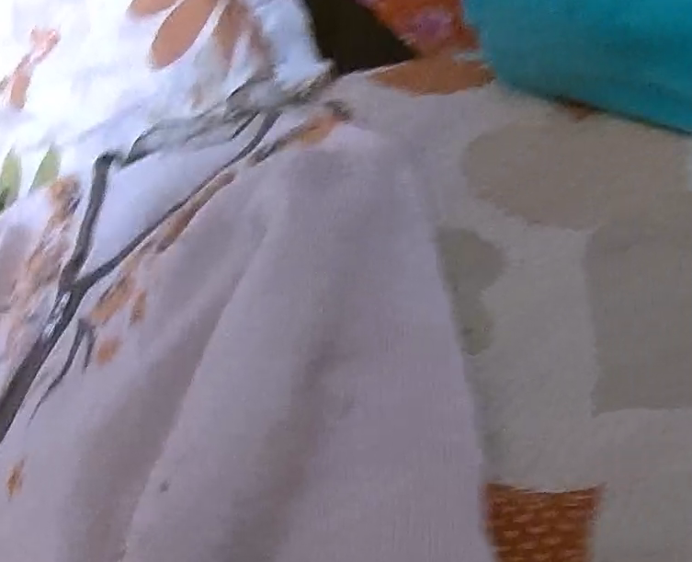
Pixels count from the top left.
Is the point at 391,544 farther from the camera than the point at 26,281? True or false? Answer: False.
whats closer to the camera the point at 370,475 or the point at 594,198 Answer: The point at 370,475.
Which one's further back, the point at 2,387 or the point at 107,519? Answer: The point at 2,387.
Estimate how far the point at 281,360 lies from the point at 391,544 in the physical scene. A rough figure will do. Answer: Around 0.08 meters.
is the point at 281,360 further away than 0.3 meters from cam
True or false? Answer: False.
